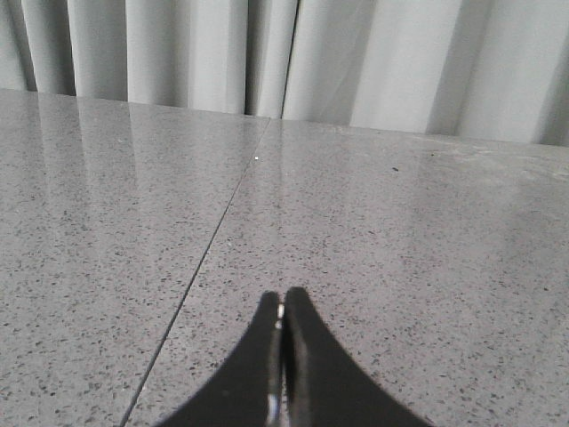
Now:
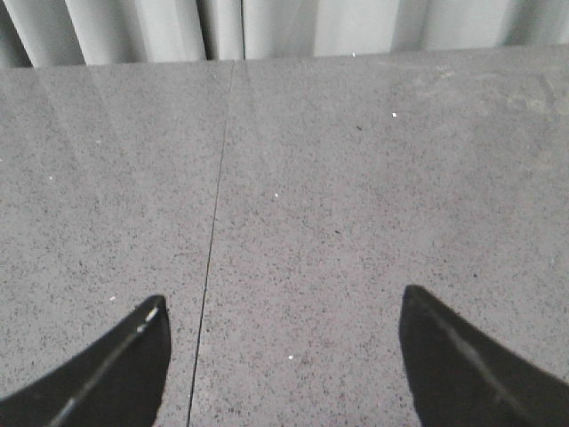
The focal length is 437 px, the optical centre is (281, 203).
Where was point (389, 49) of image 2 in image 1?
[425, 131]
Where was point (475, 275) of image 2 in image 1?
[545, 289]
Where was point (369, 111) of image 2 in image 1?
[405, 161]
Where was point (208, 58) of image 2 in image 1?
[246, 113]
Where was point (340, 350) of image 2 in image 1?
[374, 329]
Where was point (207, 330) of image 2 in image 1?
[200, 285]
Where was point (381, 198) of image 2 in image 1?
[422, 216]
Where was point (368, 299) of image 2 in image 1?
[410, 289]
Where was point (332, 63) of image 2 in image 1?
[368, 131]
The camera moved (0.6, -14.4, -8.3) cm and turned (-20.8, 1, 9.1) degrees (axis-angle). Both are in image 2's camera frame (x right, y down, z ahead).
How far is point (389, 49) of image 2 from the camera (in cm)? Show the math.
In image 1: (425, 131)
Lens distortion: small
Corrected for the turn = (425, 131) rotated by (20.8, -1, -9.1) degrees = (409, -76)
Disparity in y = -76 − 49 = -125 px
Pixels from centre = -76 − 203 = -279 px
Depth = (focal length × move down − pixels from centre × move ahead) / disparity = (437 × (-14.4) − (-279) × (-8.3)) / (-125) = (-6292.8 − 2315.7) / (-125) = -8608.5 / (-125) = 68.9 cm
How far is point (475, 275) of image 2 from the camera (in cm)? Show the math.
In image 1: (545, 289)
Lens distortion: small
Corrected for the turn = (545, 289) rotated by (20.8, -1, -9.1) degrees = (535, 86)
Disparity in y = 86 − 275 = -189 px
Pixels from centre = 86 − 203 = -117 px
Depth = (focal length × move down − pixels from centre × move ahead) / disparity = (437 × (-14.4) − (-117) × (-8.3)) / (-189) = (-6292.8 − 971.1) / (-189) = -7263.9 / (-189) = 38.4 cm
